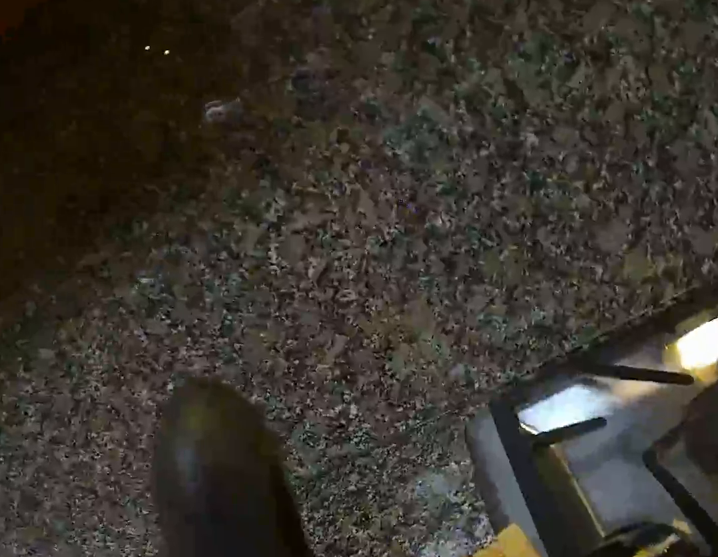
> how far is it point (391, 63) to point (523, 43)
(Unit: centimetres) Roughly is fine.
Straight line: 10 centimetres.
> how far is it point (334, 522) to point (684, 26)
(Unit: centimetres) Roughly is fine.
Straight line: 48 centimetres.
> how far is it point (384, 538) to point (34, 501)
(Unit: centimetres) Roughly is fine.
Straight line: 36 centimetres.
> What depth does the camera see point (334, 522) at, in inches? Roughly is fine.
21 inches from the camera.
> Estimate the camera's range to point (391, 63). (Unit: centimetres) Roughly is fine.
It's 51 centimetres away.
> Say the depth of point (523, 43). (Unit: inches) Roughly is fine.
Roughly 20 inches.
